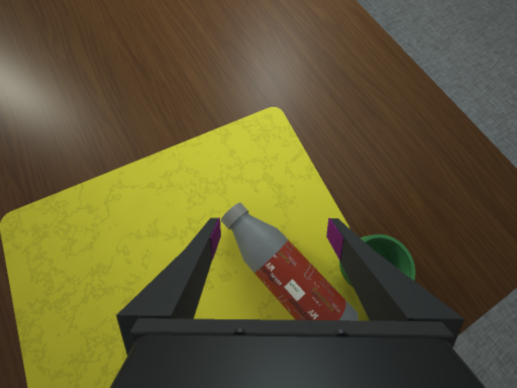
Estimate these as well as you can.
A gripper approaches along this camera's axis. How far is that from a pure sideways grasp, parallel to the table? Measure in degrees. 75°
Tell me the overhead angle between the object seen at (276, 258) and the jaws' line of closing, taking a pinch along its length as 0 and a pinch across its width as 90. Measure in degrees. 46°
